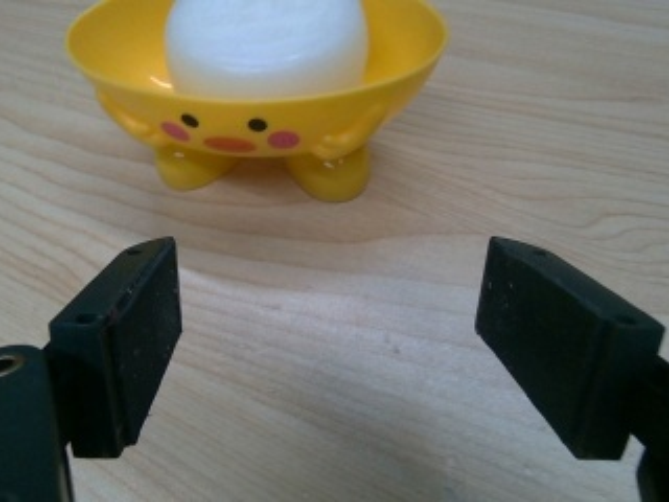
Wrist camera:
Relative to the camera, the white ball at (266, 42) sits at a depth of 5.1 inches.
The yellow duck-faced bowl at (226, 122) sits 5.1 inches from the camera.
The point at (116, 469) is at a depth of 5.0 inches.
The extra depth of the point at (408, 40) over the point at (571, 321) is 3.1 inches.
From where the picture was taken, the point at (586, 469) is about 5.1 inches away.
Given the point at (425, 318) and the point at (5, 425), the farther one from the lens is the point at (425, 318).
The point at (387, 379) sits 5.6 inches from the camera.
